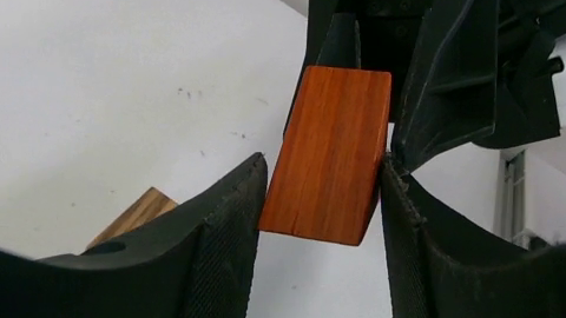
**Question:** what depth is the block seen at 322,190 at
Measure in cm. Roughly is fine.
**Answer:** The block seen at 322,190 sits about 13cm away.

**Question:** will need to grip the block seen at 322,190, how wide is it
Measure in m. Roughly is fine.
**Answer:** I'd estimate 0.03m.

